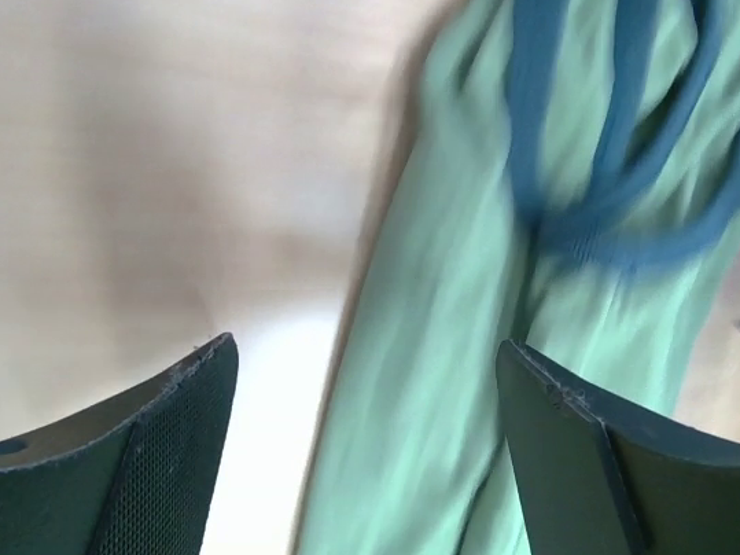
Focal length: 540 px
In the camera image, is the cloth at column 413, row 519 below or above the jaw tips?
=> below
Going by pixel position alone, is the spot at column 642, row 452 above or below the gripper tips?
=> below
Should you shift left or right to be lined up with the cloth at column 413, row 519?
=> right
